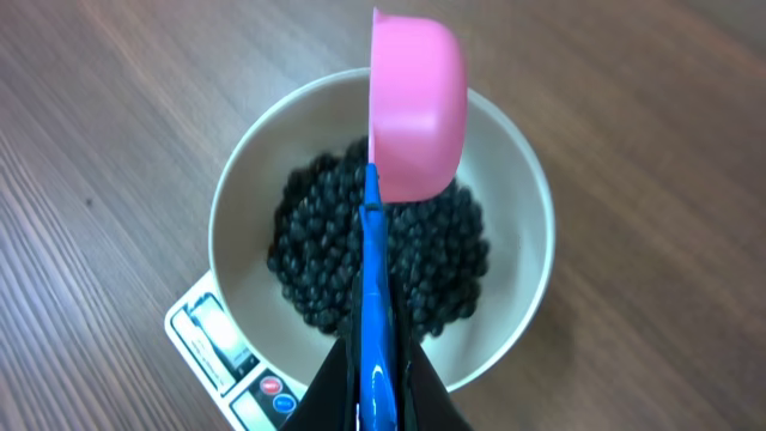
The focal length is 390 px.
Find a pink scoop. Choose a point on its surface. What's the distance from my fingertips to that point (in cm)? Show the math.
Where the fingertips would meet: at (378, 357), depth ≈ 9.5 cm
Pink scoop: at (419, 87), depth ≈ 13.0 cm
Forward = object depth - fingertip depth = 13.0 - 9.5 = 3.5 cm
Right of the fingertips ≈ 1.4 cm
Down from the fingertips ≈ -7.7 cm
Total distance = sqrt(forward^2 + right^2 + down^2) = sqrt(3.5^2 + 1.4^2 + (-7.7)^2) = 8.6 cm
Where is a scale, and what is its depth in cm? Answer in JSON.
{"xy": [256, 400], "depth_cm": 25.2}
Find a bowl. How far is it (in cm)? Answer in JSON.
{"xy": [315, 120], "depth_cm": 22.8}
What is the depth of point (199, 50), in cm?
34.8
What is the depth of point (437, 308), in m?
0.224
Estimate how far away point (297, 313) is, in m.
0.227
